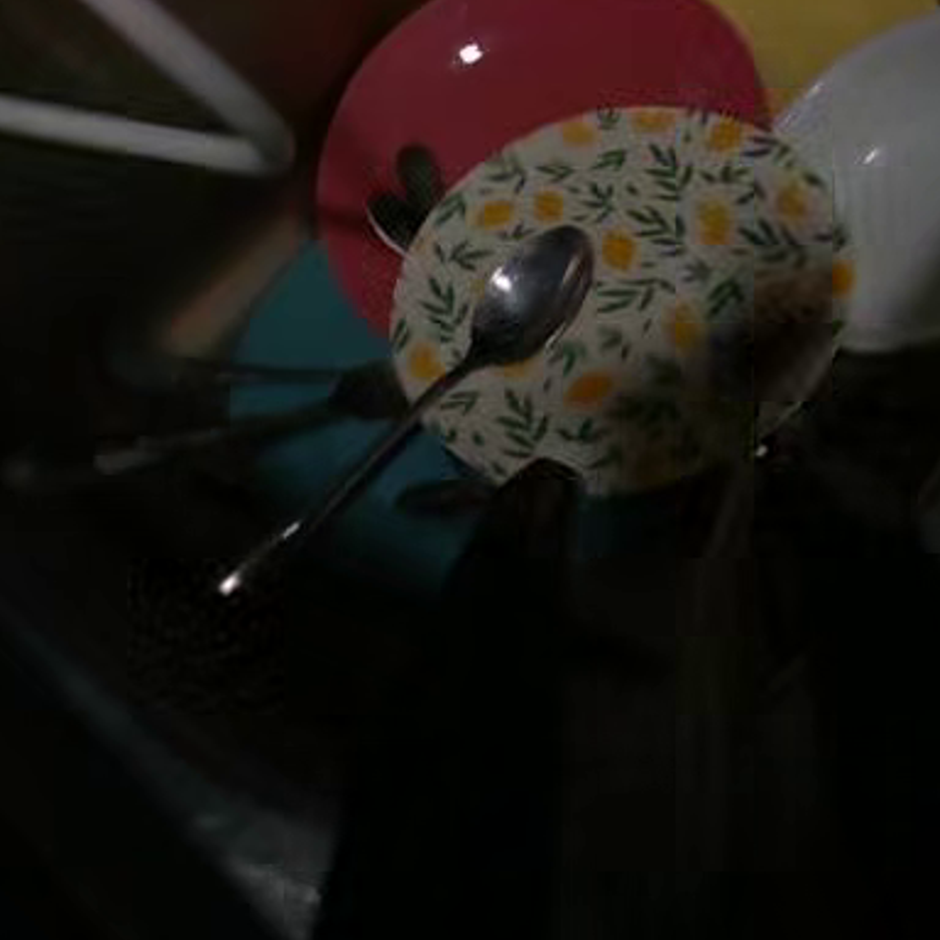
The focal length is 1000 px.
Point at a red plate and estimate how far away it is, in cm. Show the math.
Position in the image: (539, 42)
Edge pixels: (320, 214), (707, 2)
Size in pixels = sqrt((707 - 320)^2 + (214 - 2)^2) = 441 px
Actual size: about 20.8 cm
Depth = focal length * actual size / size in pixels = 1000 * 20.8 / 441 = 47.2 cm
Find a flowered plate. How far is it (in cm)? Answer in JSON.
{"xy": [703, 336], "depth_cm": 39.2}
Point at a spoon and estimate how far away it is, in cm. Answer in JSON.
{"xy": [534, 294], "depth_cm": 41.4}
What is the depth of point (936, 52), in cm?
41.6
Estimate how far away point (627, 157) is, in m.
0.449
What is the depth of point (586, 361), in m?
0.395
